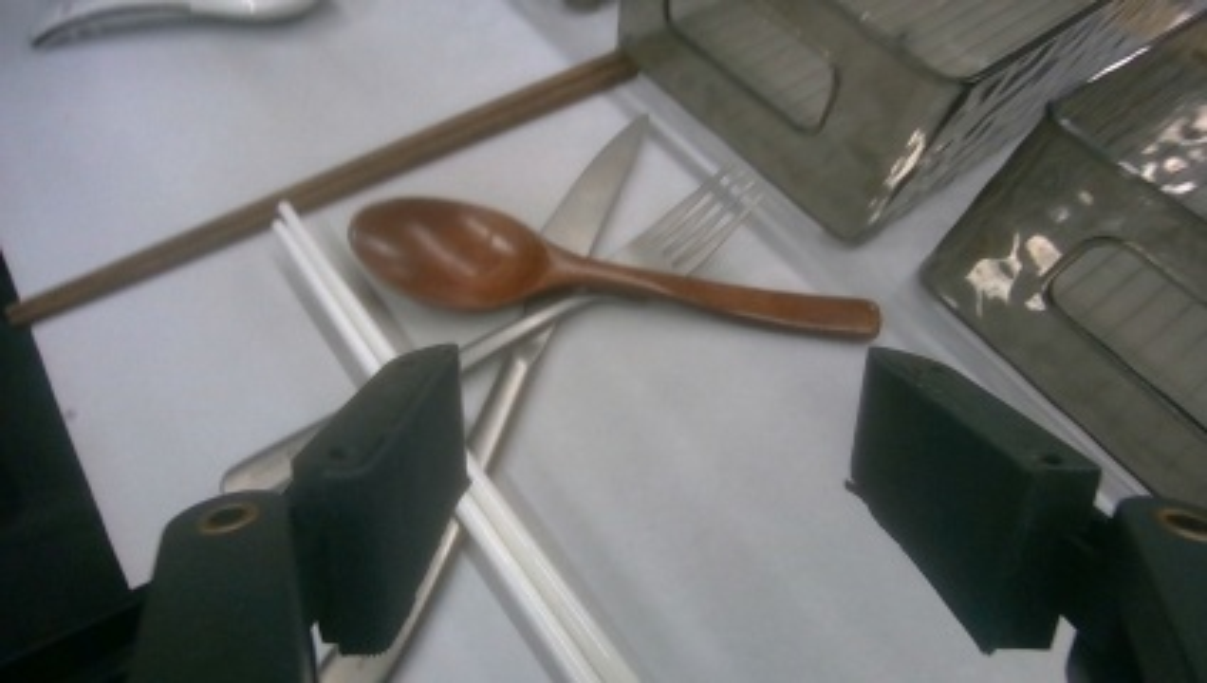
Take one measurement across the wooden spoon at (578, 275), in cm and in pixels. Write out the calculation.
Actual size ≈ 18.2 cm
Edges: (352, 237), (877, 325)
Size in the image = √((877 - 352)² + (325 - 237)²) = 532 px
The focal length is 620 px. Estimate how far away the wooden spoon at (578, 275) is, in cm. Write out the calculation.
Depth = focal length × actual size / size in the image = 620 × 18.2 / 532 = 21.2 cm
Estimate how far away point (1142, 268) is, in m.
0.166
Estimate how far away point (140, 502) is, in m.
0.176
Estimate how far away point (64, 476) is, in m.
0.178
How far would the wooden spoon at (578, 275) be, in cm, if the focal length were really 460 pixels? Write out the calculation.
Depth = focal length × actual size / size in the image = 460 × 18.2 / 532 = 15.7 cm
